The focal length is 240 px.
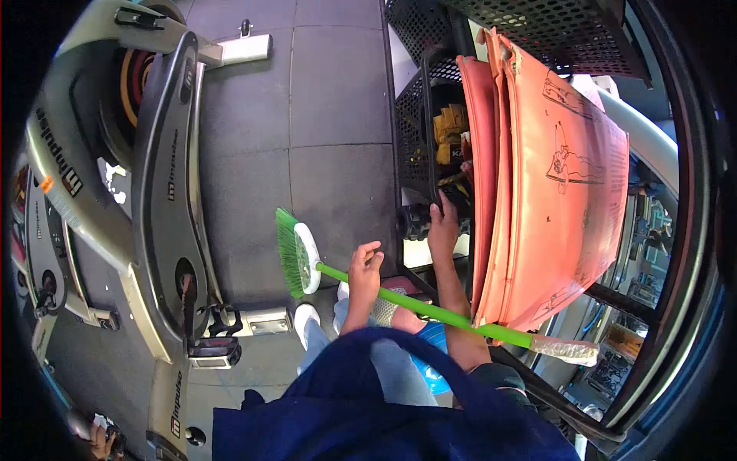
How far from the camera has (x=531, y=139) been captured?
22.2 cm

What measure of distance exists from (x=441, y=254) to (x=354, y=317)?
7.98 inches

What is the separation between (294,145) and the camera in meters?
0.726

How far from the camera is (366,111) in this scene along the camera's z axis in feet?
2.523

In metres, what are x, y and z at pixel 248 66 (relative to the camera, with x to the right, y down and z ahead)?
(-0.433, -0.575, 0.596)

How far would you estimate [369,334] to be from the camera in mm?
291

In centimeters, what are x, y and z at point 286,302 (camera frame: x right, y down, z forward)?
(-31.7, 26.9, 80.9)

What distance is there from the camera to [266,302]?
2.561 ft

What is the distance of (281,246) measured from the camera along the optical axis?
0.758 metres

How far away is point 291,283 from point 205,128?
645 millimetres

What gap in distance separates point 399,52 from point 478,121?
0.640 metres

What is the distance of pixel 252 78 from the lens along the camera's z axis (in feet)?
2.029

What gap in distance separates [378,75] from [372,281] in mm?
736

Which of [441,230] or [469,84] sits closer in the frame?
[469,84]

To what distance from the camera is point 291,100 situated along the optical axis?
27.04 inches

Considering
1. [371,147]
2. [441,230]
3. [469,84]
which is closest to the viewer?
[469,84]

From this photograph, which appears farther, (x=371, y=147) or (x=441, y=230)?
(x=371, y=147)

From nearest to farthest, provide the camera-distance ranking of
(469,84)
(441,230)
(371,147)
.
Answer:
(469,84), (441,230), (371,147)

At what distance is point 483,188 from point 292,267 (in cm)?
68.4

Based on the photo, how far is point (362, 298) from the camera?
0.390 m

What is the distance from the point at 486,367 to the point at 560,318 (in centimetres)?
132.3

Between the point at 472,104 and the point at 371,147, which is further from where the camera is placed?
the point at 371,147

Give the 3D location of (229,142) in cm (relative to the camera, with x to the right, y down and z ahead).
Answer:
(-48.8, -29.9, 66.0)
